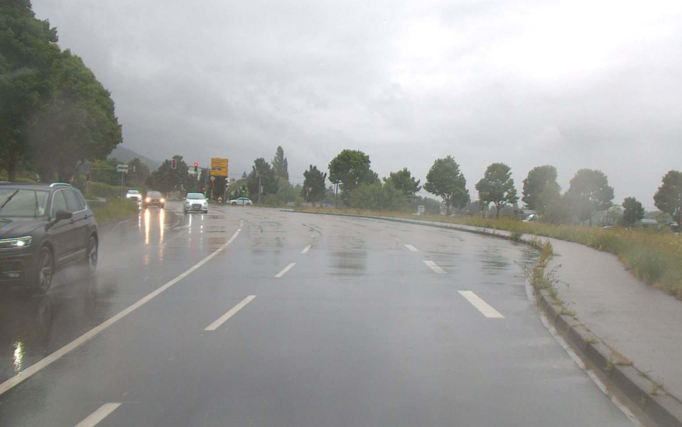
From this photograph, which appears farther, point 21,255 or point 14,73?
point 14,73

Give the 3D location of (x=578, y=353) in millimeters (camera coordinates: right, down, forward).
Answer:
(2451, 1371, 7295)

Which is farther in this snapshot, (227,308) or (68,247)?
(68,247)

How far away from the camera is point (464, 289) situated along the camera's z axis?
1265 centimetres

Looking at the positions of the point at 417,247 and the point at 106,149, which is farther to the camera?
the point at 106,149

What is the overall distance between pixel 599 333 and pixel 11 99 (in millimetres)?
32242

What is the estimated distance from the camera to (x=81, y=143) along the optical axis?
57264 mm

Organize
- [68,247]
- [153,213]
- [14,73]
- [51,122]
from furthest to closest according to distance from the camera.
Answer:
[153,213] > [51,122] > [14,73] > [68,247]

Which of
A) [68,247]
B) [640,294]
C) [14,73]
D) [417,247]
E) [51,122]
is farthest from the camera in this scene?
[51,122]

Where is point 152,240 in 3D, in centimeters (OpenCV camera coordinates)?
(-473, 65, 1833)

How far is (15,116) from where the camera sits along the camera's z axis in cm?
3666

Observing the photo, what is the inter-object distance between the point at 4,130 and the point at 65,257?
29941mm

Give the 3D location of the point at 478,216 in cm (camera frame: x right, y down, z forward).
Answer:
(1004, 20, 5179)

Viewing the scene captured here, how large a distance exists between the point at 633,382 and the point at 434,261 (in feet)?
40.8

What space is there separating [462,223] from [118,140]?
3274 cm

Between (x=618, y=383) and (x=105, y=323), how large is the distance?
574 centimetres

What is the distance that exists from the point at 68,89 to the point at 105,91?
20.0 metres

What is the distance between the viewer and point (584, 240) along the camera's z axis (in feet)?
94.8

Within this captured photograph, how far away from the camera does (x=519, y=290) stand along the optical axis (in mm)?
12601

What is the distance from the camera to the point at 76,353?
23.3ft

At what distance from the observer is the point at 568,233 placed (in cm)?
3175

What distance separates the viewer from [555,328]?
28.8ft

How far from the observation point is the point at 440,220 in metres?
54.4
